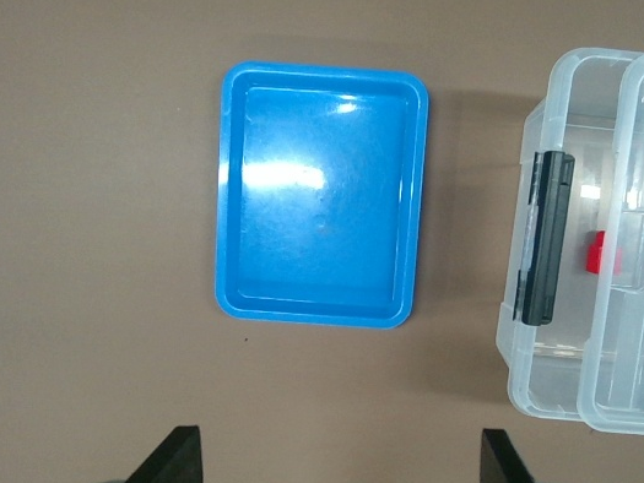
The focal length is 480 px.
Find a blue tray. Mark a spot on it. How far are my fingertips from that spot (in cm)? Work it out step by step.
Where the fingertips would meet: pixel (340, 457), depth ≈ 16.4 cm
Blue tray: pixel (322, 144), depth ≈ 63.5 cm
Forward = object depth - fingertip depth = 63.5 - 16.4 = 47.1 cm
Right of the fingertips ≈ -5.5 cm
Down from the fingertips ≈ -24.1 cm
Distance = √(forward² + right² + down²) = √(47.1² + (-5.5)² + (-24.1)²) = 53.2 cm
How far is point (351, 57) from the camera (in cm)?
62.1
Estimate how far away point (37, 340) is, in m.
0.67
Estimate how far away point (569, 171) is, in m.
0.48
